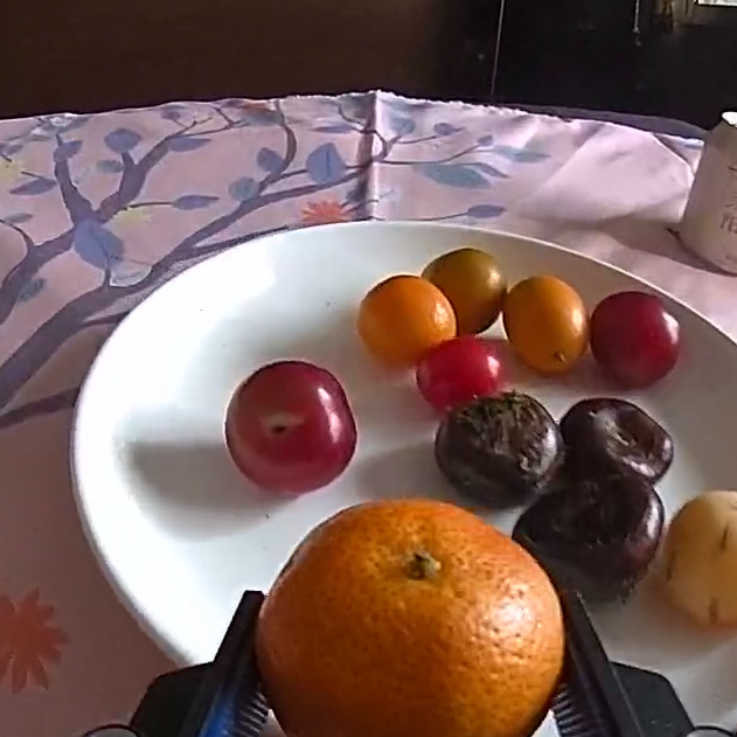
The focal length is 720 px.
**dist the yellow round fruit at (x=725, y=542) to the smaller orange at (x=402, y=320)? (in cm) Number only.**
13.8

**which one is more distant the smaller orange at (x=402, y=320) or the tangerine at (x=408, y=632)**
smaller orange

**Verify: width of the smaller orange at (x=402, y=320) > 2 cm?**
yes

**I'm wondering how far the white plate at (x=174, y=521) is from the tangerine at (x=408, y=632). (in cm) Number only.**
13.7

